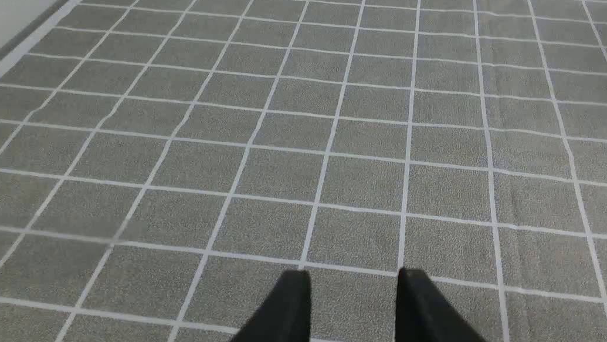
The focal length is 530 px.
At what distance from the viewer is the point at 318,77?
1.291 feet

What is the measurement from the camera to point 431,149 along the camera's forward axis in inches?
13.00

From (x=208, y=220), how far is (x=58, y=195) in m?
0.090

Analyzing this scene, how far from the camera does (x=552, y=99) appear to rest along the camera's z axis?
36.5 centimetres

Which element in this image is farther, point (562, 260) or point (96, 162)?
point (96, 162)

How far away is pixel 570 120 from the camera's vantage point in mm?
347

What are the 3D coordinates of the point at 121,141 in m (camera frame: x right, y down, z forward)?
(-0.116, -0.019, 0.346)

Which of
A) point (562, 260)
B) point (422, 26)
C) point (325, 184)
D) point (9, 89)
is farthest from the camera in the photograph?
point (422, 26)

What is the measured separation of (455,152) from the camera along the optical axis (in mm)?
328

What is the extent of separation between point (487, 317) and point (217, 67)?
0.873 feet

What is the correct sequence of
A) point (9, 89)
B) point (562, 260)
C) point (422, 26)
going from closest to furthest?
1. point (562, 260)
2. point (9, 89)
3. point (422, 26)

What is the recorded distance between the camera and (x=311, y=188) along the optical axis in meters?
0.309

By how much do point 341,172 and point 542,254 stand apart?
0.393ft

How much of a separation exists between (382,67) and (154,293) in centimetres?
23.6

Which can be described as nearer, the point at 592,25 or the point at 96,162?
the point at 96,162

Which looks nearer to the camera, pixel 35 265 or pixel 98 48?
pixel 35 265

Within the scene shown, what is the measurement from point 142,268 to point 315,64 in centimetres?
20.7

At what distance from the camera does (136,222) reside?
11.63 inches

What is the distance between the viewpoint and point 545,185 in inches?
11.94

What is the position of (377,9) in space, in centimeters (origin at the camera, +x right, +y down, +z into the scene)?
(6.6, -14.4, 46.9)

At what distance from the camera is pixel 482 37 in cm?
42.9

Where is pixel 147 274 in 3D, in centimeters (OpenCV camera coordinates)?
(-7.8, 5.1, 27.0)

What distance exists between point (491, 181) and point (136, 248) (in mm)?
202
